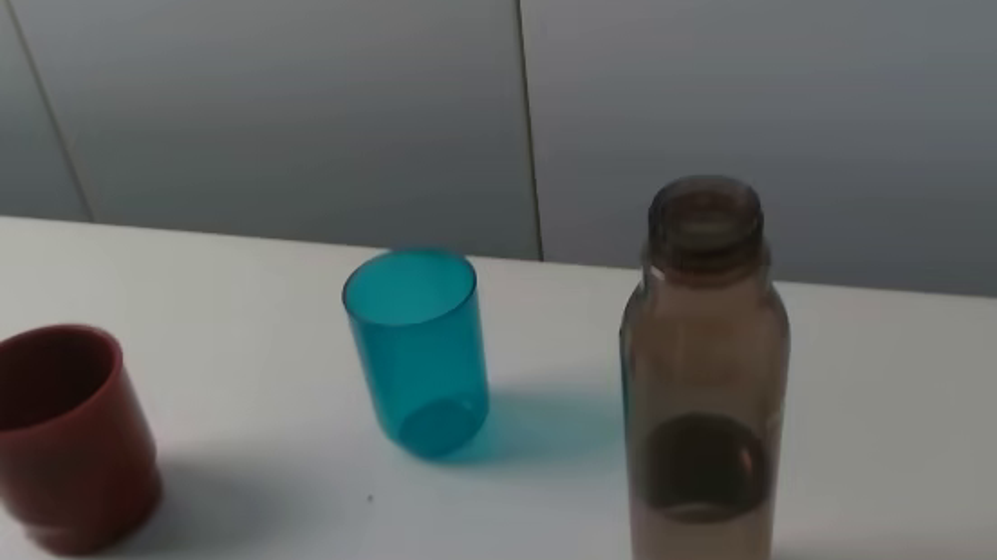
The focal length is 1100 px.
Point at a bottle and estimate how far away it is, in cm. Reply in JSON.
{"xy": [705, 342], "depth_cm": 39.3}
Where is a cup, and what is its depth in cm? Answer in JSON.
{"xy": [78, 450], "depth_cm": 52.8}
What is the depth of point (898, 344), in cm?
66.5
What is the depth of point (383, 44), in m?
0.812
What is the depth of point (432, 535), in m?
0.572
